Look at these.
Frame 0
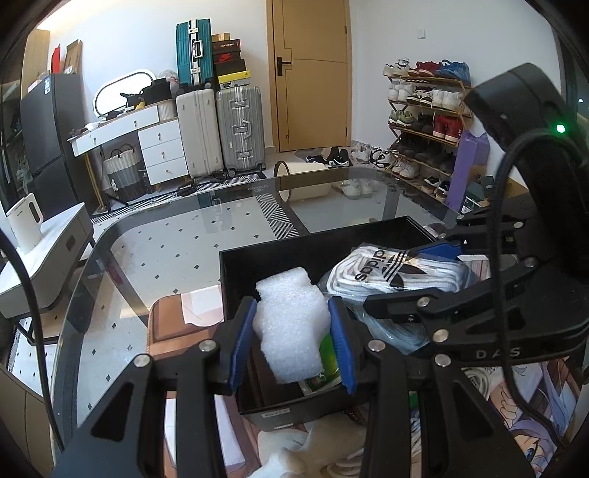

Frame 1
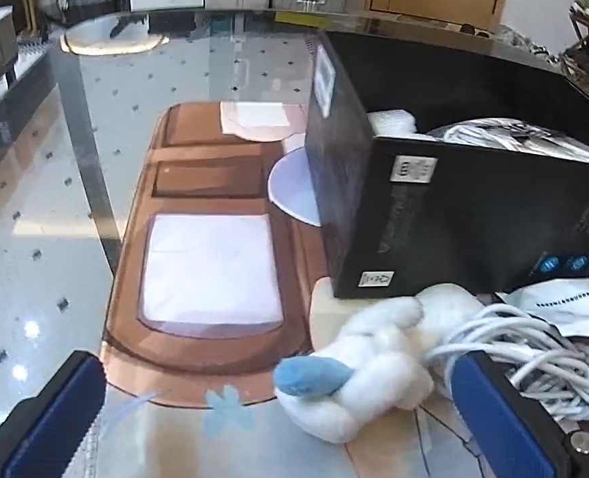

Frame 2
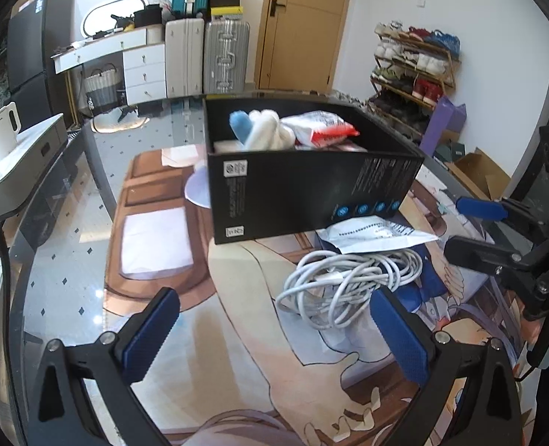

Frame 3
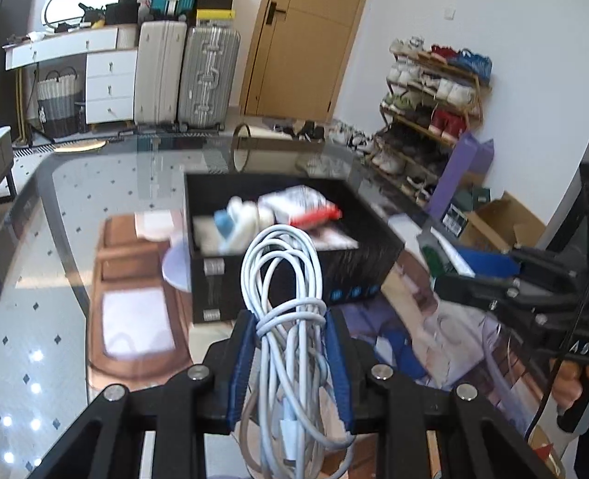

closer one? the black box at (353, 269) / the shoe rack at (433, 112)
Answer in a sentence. Between the shoe rack at (433, 112) and the black box at (353, 269), the nearer to the camera turns out to be the black box.
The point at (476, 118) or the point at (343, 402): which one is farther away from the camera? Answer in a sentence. Of the point at (476, 118) and the point at (343, 402), the camera is farther from the point at (476, 118).
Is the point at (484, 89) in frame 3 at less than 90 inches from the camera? Yes
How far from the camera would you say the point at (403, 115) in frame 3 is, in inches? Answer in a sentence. The distance between the lens and the point at (403, 115) in frame 3 is 63.8 inches.
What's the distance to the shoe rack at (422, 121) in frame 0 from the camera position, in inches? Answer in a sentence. Measured from the camera, the shoe rack at (422, 121) in frame 0 is 50.2 inches away.
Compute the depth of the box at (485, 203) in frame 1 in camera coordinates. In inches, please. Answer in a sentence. As far as I can tell, the box at (485, 203) in frame 1 is 5.5 inches from the camera.
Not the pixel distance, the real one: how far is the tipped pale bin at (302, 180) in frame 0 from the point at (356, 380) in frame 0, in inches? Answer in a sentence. From the tipped pale bin at (302, 180) in frame 0 to the point at (356, 380) in frame 0 it is 19.0 inches.
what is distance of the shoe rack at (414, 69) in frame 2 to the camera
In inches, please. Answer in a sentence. The depth at the shoe rack at (414, 69) in frame 2 is 41.6 inches.
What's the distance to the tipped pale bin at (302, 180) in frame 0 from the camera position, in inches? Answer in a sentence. Relative to the camera, the tipped pale bin at (302, 180) in frame 0 sits at a depth of 20.0 inches.
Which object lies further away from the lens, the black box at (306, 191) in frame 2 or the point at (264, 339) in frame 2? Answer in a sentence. Checking the black box at (306, 191) in frame 2 against the point at (264, 339) in frame 2, the farther from the camera turns out to be the black box at (306, 191) in frame 2.
